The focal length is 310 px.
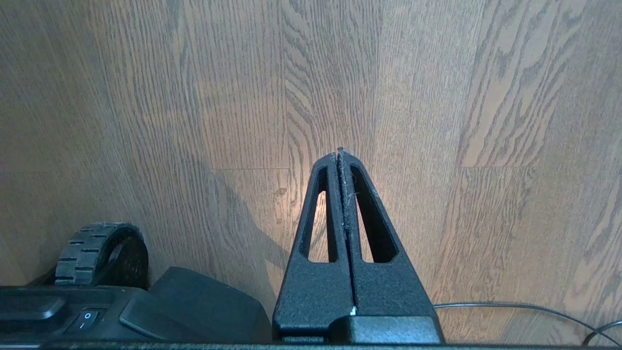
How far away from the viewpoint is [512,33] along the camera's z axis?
38.7cm

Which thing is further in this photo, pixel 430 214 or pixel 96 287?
pixel 430 214

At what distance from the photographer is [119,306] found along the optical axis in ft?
1.092

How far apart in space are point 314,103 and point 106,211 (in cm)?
38.6

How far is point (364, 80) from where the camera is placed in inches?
16.36

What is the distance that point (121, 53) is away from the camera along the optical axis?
411mm

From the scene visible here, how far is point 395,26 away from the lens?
38.8cm

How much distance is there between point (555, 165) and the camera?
0.457 meters

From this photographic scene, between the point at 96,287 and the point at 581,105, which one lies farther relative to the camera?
the point at 581,105

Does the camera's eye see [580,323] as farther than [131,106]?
Yes

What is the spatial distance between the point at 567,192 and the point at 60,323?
68.3cm

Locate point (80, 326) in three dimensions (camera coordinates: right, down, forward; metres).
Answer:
(-0.237, 0.153, 0.320)

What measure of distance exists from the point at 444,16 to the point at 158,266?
0.589 meters

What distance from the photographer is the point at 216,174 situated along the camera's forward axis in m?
0.481

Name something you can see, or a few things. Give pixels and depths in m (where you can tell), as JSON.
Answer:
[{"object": "floor", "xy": [438, 97], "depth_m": 0.420}, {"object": "thin cable", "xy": [526, 306]}]

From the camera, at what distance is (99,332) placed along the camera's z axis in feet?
1.014

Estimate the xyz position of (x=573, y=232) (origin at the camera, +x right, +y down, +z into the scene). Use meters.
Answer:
(0.425, 0.088, 0.506)

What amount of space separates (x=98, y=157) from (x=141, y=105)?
11.5cm
